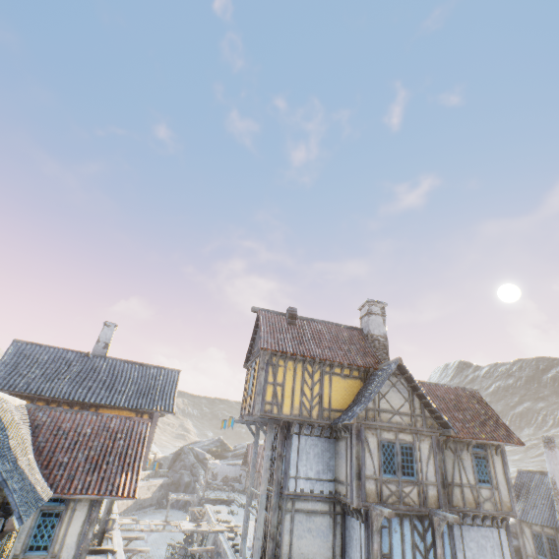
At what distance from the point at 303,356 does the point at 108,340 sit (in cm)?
1449

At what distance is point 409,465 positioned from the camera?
530 inches

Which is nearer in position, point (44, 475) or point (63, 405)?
point (44, 475)

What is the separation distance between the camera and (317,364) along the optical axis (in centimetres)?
1636

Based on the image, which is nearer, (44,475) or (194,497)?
(44,475)

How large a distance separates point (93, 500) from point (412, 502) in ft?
42.7

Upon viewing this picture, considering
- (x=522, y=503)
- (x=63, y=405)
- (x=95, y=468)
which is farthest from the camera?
(x=522, y=503)

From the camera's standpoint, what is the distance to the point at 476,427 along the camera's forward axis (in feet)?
52.8

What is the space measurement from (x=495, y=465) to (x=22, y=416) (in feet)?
71.1

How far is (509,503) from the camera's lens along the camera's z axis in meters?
14.6

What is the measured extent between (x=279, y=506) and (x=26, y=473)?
31.9 ft

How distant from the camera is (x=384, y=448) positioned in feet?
44.5

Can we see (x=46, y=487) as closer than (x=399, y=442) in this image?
Yes

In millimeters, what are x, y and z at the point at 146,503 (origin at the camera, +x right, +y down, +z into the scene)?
(-17745, 30310, 42434)

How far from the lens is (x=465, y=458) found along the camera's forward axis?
15190 mm

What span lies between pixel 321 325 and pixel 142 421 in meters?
11.1

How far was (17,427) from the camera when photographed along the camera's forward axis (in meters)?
11.8

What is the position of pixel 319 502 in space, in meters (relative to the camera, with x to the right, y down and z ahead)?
(1.83, 10.18, 14.15)

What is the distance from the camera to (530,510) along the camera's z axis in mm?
21262

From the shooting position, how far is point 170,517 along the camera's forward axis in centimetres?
4063

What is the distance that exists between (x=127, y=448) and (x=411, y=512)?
12.8 metres

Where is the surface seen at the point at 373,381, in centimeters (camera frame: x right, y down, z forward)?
(470, 519, 1553)

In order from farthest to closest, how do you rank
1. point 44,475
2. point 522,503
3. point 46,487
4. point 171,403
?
1. point 522,503
2. point 171,403
3. point 44,475
4. point 46,487
